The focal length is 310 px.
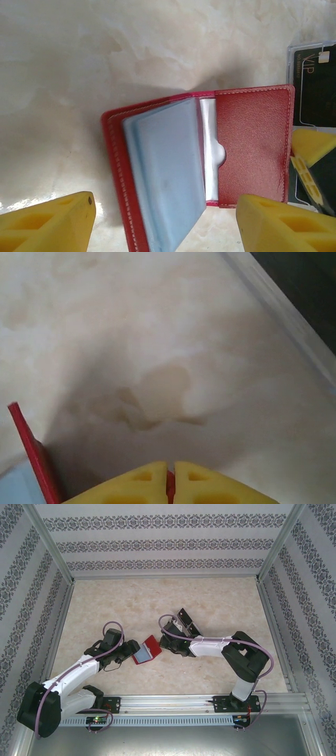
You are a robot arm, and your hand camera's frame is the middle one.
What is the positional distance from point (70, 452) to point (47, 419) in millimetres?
25

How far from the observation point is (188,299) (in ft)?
0.41

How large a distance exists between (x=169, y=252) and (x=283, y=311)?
0.06 metres

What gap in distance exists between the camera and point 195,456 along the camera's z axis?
0.12 metres

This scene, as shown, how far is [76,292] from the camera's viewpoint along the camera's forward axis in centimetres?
15.9

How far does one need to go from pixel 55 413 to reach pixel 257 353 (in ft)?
0.38

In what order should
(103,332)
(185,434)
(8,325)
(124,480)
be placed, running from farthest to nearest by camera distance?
(8,325)
(103,332)
(185,434)
(124,480)

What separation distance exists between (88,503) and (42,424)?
0.397 feet

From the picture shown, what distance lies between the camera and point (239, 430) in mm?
115

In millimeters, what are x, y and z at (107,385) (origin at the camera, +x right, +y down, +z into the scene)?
(-29, 3, 149)

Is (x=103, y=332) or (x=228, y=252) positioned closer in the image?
(x=228, y=252)

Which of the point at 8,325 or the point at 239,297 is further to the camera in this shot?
the point at 8,325

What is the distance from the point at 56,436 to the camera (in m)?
0.17

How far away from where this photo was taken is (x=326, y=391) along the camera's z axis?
0.10 metres

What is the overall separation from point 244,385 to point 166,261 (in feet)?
0.20

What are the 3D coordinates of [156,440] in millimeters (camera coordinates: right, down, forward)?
(-5, 27, 135)

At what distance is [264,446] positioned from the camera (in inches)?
4.34

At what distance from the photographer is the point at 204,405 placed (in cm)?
12.2

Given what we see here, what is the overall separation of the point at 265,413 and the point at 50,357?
0.12 m

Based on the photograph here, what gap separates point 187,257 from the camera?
12.4cm

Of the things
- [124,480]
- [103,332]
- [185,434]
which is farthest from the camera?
[103,332]

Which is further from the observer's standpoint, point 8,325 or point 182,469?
point 8,325

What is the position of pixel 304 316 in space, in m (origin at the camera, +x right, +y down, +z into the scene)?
(0.046, -0.021, 0.101)
